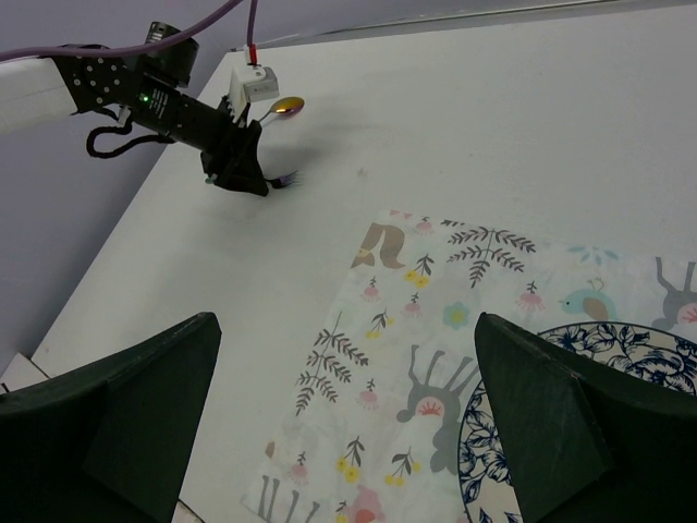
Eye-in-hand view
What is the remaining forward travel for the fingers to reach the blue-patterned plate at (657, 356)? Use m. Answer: 0.07
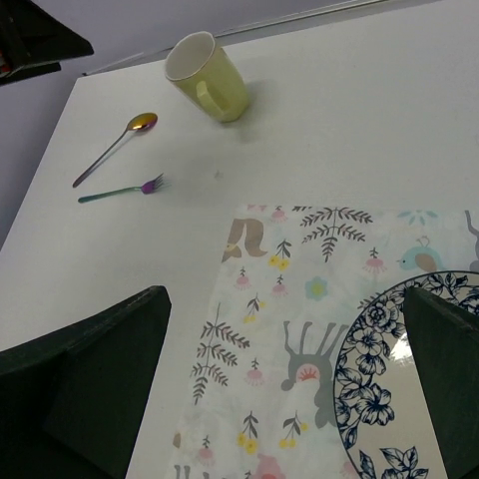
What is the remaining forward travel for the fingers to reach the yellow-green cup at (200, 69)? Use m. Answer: 0.40
